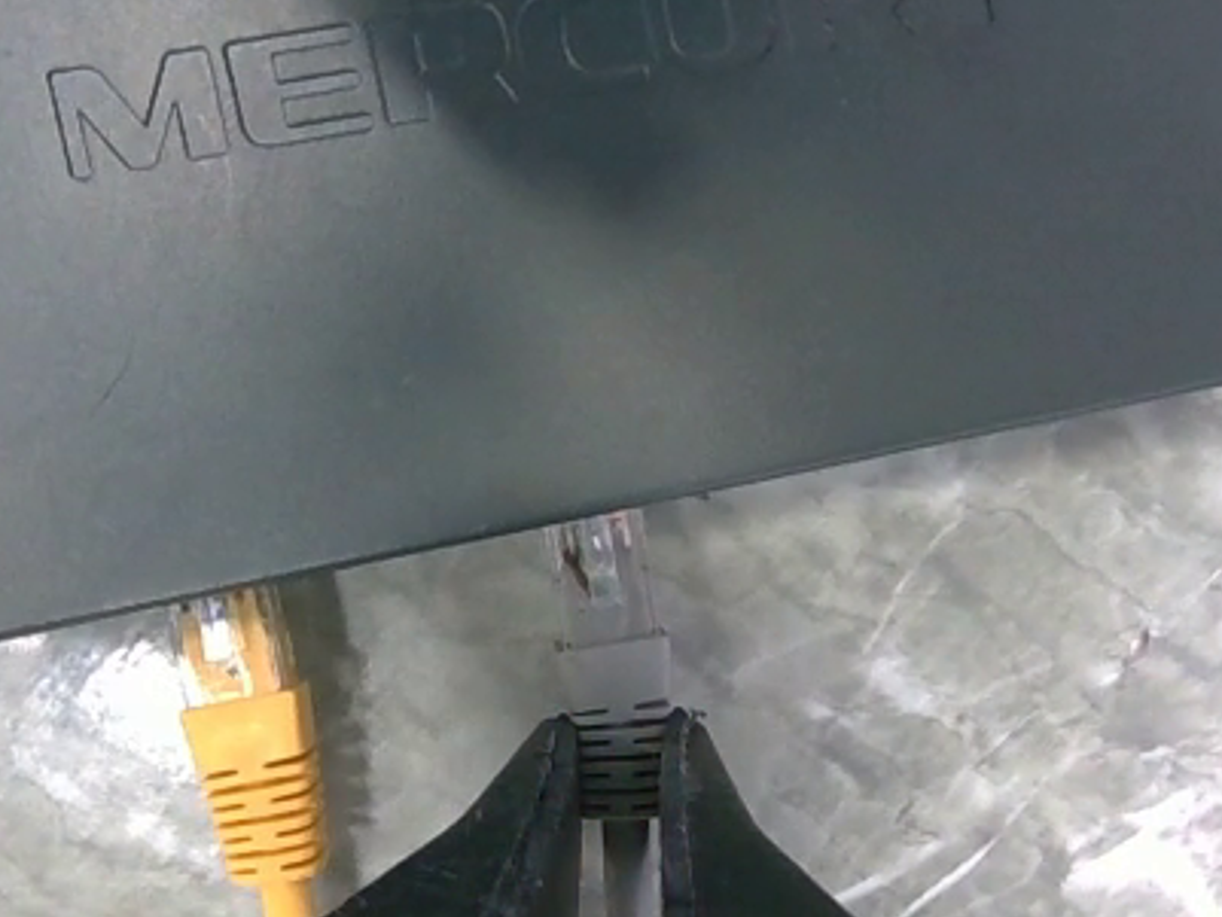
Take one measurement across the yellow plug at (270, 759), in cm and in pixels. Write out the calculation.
Actual span ~ 1.3 cm
Edge pixels: (203, 780), (316, 745)
Span in the image = sqrt((316 - 203)**2 + (780 - 745)**2) = 118 px
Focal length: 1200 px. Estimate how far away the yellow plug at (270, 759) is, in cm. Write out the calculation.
Depth = focal length * actual span / span in the image = 1200 * 1.3 / 118 = 13.2 cm
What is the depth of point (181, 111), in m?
0.122
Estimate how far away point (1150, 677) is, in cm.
16.5
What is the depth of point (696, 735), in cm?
13.8
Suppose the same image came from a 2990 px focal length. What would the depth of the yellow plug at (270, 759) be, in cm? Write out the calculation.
Depth = focal length * actual span / span in the image = 2990 * 1.3 / 118 = 32.9 cm
